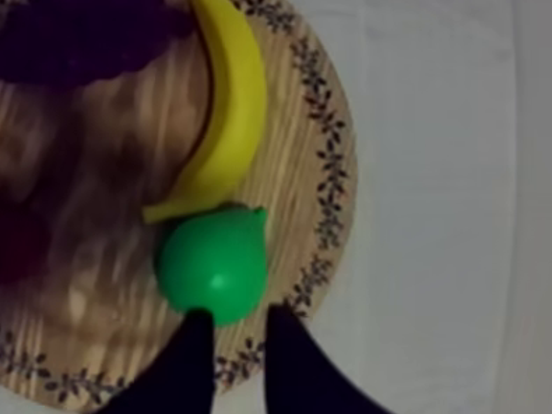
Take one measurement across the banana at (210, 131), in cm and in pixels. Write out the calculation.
Physical span ≈ 12.5 cm
Edge pixels: (194, 213), (236, 9)
Span in the image = sqrt((236 - 194)^2 + (213 - 9)^2) = 208 px
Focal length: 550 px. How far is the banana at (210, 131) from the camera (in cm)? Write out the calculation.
Distance = focal length * physical span / span in the image = 550 * 12.5 / 208 = 33.1 cm
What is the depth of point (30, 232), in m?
0.264
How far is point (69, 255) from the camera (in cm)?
30.9
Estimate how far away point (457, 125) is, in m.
0.438
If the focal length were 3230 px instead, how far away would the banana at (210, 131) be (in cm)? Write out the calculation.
Distance = focal length * physical span / span in the image = 3230 * 12.5 / 208 = 194.1 cm
